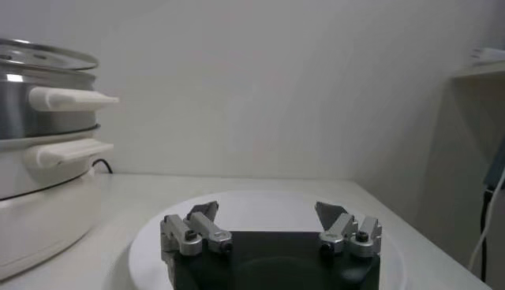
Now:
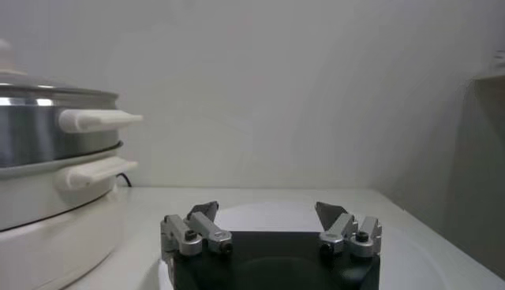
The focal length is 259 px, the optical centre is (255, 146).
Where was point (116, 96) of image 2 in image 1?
[92, 77]
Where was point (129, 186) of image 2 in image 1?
[110, 172]
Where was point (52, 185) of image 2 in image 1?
[21, 163]
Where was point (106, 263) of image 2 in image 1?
[79, 245]
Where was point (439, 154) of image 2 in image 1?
[417, 150]
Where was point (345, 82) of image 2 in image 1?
[328, 75]
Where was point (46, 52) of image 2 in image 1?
[24, 32]
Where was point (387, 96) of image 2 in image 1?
[369, 91]
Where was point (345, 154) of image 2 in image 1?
[326, 147]
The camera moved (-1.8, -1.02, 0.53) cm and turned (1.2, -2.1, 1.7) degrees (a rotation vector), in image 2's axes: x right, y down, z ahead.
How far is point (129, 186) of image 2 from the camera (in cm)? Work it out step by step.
In image 1: (110, 172)
Lens distortion: small
Corrected for the turn = (110, 172) rotated by (-1.2, 2.1, -1.7) degrees = (123, 181)
Shift in x = 123 - 129 = -6 px, too small to triangulate
Depth ~ 66.0 cm
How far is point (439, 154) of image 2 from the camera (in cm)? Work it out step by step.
In image 1: (417, 150)
Lens distortion: small
Corrected for the turn = (417, 150) rotated by (-1.2, 2.1, -1.7) degrees = (431, 151)
Shift in x = 431 - 439 = -8 px, too small to triangulate
Depth ~ 62.9 cm
